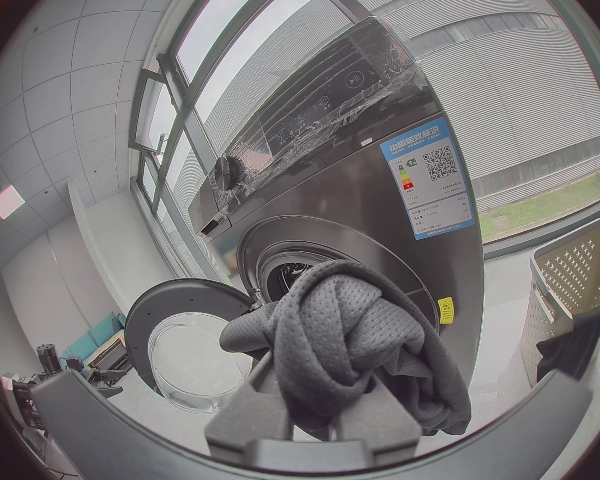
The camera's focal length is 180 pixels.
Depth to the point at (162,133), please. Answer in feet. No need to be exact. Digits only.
5
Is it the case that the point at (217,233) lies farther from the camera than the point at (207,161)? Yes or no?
no
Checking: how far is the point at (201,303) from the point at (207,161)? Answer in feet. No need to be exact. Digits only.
4
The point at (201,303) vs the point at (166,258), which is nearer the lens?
point at (201,303)
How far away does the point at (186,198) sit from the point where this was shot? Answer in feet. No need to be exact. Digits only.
7
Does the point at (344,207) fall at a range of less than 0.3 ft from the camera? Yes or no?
no
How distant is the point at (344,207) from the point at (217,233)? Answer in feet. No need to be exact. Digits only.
1
